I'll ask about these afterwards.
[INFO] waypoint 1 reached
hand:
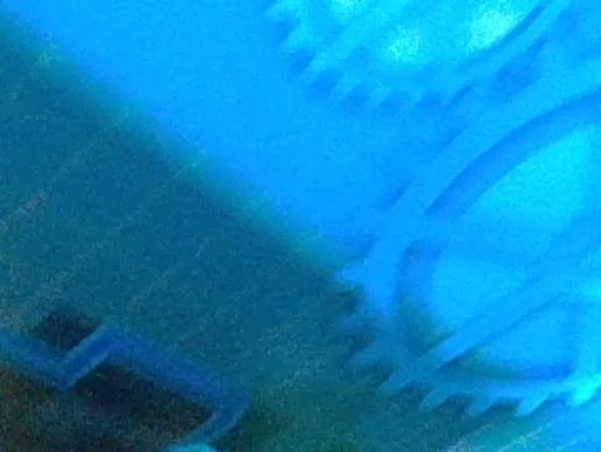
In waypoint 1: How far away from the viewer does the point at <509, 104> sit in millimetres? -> 348 mm, roughly.
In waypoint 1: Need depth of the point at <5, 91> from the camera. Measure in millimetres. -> Its depth is about 292 mm.
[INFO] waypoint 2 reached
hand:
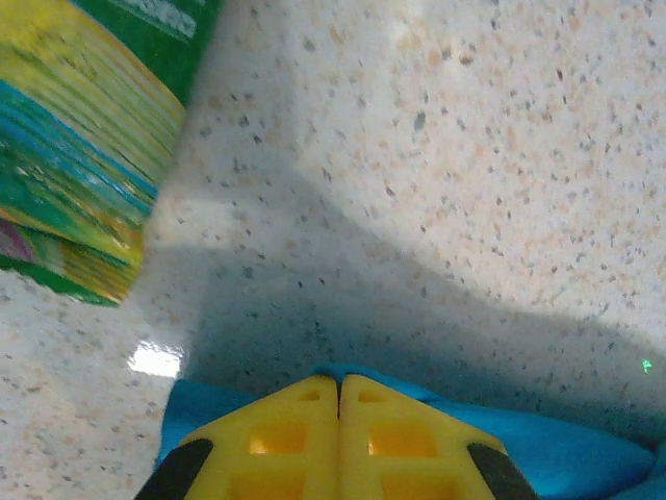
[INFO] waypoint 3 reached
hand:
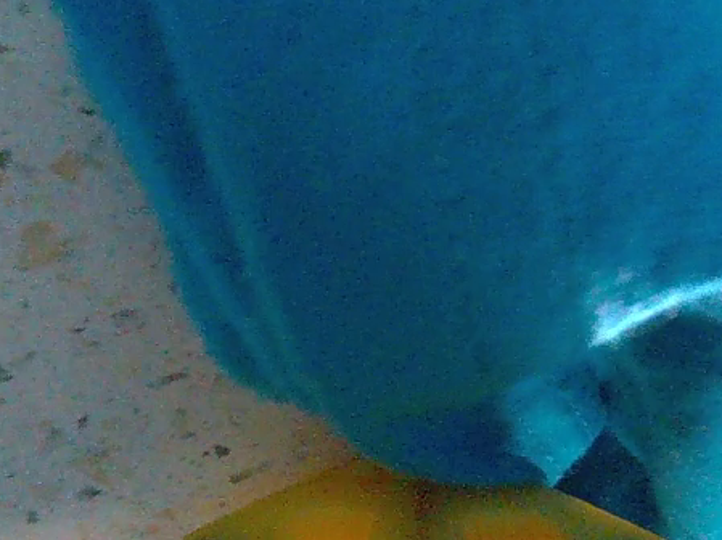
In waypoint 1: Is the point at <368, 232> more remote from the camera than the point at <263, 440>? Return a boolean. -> False
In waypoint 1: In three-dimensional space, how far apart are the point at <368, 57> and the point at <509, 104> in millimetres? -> Just about 70 mm.
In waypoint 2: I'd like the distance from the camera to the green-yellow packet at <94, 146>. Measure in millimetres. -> About 89 mm from the camera.
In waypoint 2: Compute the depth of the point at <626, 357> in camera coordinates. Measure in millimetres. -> About 169 mm.
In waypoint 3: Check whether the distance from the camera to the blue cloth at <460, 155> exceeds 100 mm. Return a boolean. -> False
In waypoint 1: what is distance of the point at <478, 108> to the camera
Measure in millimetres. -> 345 mm, roughly.
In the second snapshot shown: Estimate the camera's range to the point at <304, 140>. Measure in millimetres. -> Roughly 117 mm from the viewpoint.
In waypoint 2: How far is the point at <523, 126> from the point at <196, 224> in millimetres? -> Just about 105 mm.
